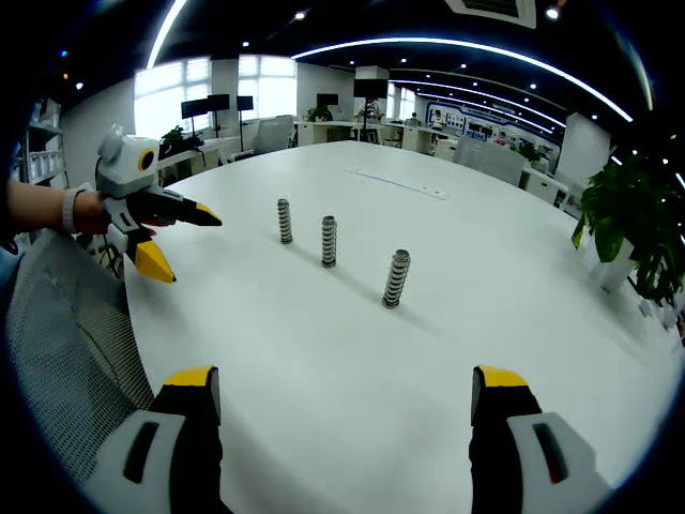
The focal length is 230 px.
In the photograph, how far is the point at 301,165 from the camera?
64.1 centimetres

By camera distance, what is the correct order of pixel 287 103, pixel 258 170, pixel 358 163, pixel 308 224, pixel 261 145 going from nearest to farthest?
pixel 308 224 → pixel 258 170 → pixel 358 163 → pixel 261 145 → pixel 287 103

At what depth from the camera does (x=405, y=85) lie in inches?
223.31

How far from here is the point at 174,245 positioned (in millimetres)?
279

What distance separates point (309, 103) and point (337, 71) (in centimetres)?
142.9

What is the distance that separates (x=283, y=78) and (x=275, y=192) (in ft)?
18.00

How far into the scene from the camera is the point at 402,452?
0.347 ft

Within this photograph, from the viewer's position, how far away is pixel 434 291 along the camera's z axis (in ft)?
0.76

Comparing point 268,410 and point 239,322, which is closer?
point 268,410

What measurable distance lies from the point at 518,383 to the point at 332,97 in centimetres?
596.3

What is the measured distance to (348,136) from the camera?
163.94 inches

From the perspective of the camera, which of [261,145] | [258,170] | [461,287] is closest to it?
[461,287]

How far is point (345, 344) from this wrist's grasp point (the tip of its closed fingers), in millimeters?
52

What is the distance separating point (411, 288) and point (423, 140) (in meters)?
5.61

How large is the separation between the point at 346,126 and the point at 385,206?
451.8cm

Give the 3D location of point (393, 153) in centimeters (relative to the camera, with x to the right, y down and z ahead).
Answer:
(20.7, -49.2, 90.0)

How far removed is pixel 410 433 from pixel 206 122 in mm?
5314

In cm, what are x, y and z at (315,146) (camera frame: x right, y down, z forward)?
(-15.4, -57.3, 97.6)

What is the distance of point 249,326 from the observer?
18.4cm

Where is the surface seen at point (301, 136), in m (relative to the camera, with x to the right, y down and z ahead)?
(-0.847, -2.365, 3.620)

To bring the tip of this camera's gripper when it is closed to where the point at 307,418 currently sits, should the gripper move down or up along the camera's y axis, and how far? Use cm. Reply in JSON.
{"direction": "down", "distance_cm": 4.3}

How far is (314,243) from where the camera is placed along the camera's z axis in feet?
0.96

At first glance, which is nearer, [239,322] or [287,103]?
[239,322]

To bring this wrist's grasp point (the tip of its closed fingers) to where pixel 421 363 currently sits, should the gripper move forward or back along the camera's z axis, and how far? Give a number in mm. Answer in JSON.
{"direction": "forward", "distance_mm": 37}

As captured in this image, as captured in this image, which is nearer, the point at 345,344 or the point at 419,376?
the point at 419,376

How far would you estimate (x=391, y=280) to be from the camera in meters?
0.20

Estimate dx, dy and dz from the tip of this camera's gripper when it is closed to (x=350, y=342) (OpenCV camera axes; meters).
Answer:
(-0.001, 0.003, 0.053)
